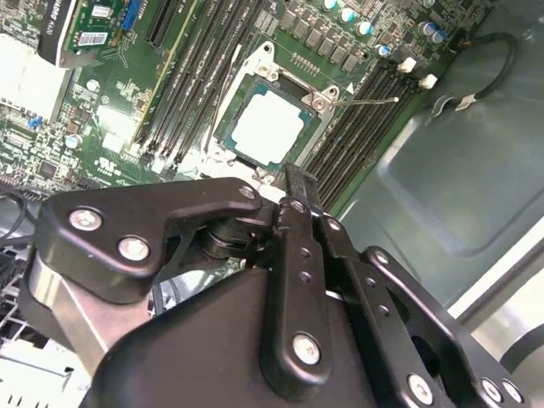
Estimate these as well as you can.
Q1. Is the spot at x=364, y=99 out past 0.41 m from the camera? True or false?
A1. False.

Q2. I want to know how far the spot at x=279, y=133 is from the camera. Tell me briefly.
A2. The spot at x=279, y=133 is at a depth of 25.2 cm.

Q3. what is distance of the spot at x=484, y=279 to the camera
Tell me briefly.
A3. Looking through the camera, the spot at x=484, y=279 is about 14.0 cm away.

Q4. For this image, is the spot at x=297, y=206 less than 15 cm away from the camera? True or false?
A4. True.

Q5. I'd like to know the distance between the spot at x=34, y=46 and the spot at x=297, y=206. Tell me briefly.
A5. The distance of the spot at x=34, y=46 from the spot at x=297, y=206 is about 22.1 cm.

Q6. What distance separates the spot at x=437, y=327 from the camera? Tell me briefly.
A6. The camera sees the spot at x=437, y=327 at a depth of 9.8 cm.

